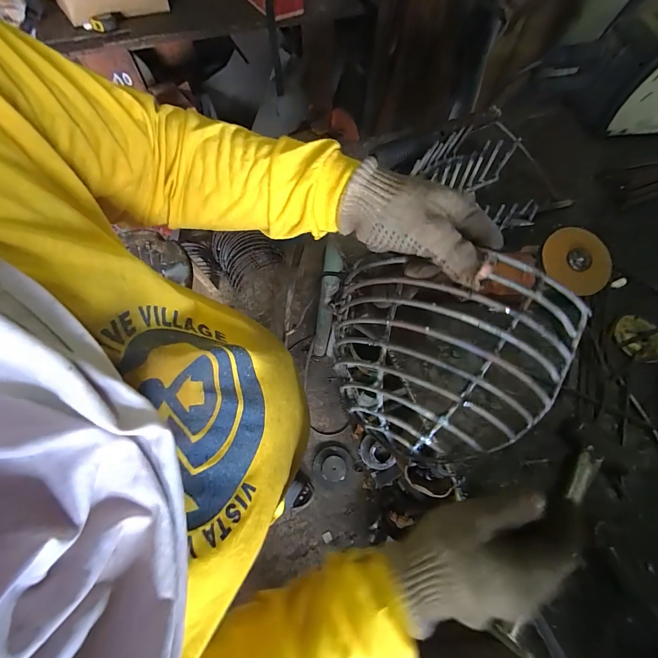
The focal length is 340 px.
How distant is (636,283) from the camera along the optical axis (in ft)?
1.697

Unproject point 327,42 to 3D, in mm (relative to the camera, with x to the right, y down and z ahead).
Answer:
(-3, -941, 1111)

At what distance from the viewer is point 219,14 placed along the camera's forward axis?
1037mm

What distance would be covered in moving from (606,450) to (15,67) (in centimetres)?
60.7

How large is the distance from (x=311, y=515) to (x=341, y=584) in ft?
3.277

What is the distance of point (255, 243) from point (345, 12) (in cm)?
81.8

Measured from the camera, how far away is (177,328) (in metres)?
0.252

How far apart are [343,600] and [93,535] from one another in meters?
0.200

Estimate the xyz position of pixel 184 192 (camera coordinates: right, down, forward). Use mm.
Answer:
(-127, -119, 295)

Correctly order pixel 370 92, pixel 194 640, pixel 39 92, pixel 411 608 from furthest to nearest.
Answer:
1. pixel 370 92
2. pixel 411 608
3. pixel 194 640
4. pixel 39 92

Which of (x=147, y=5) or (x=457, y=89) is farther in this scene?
(x=457, y=89)

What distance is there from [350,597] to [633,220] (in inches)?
27.20

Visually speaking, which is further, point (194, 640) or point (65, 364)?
point (194, 640)

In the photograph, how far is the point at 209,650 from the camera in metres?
0.256

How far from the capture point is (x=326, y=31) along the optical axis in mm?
1085

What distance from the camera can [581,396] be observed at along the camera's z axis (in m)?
0.443

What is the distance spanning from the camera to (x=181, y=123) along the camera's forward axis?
284mm

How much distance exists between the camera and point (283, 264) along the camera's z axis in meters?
1.478

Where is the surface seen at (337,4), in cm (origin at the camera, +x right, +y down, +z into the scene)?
(2.5, -99.0, 103.0)

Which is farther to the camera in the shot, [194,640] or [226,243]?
[226,243]

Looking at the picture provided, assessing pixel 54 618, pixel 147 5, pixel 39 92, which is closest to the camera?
pixel 54 618

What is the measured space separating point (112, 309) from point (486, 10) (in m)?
1.351

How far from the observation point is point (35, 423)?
0.442ft
